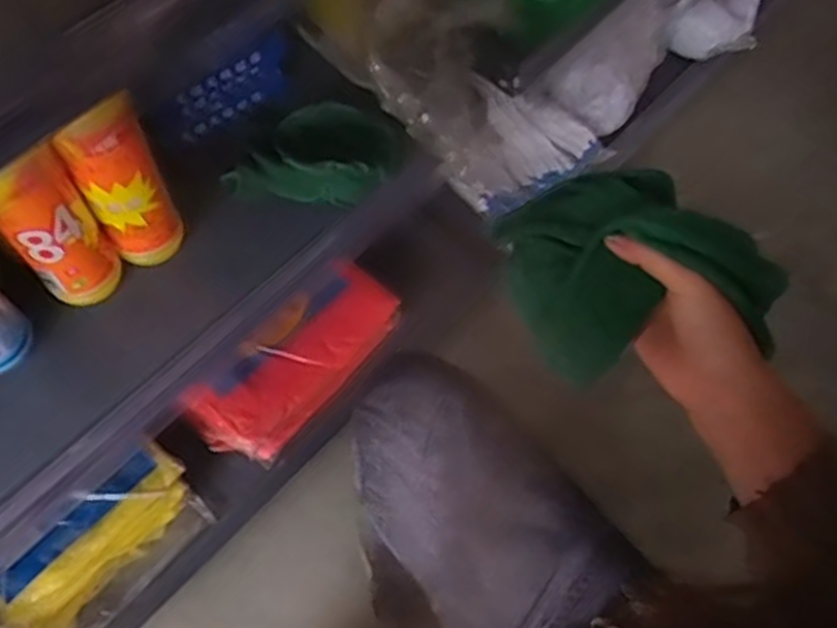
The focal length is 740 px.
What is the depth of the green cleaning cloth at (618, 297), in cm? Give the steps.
Opposite edges: (505, 275), (787, 277)
True size ≈ 17.6 cm
Apparent size = √((787 - 505)² + (277 - 275)²) = 282 px
Depth = focal length × true size / apparent size = 740 × 17.6 / 282 = 46.2 cm
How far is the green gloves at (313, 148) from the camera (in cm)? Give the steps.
Opposite edges: (220, 181), (403, 133)
True size ≈ 16.3 cm
Apparent size = √((403 - 220)² + (181 - 133)²) = 189 px
Depth = focal length × true size / apparent size = 740 × 16.3 / 189 = 63.8 cm
